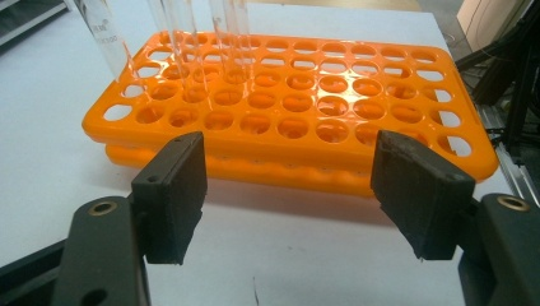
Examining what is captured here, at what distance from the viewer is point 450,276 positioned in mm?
153

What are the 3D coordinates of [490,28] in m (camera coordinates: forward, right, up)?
(1.295, 1.043, 0.584)

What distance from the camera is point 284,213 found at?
18.0cm

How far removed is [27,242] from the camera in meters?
0.171

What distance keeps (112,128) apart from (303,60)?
0.456 feet

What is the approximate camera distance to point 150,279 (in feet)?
0.506

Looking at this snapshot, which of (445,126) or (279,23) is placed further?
(279,23)

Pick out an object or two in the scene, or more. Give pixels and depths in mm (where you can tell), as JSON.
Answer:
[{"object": "glass tubes", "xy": [185, 43]}, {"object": "orange tube rack", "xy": [305, 101], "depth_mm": 177}]

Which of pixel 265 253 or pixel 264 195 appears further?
pixel 264 195

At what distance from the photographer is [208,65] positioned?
0.662 feet

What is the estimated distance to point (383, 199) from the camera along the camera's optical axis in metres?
0.098

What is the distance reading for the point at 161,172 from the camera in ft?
0.246

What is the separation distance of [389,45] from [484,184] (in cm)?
12.4

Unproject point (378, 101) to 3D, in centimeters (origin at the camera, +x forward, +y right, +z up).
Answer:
(17.4, 6.9, 3.2)

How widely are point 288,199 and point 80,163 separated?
0.161 meters

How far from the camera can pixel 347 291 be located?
0.489 ft

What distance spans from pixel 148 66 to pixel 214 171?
104 millimetres
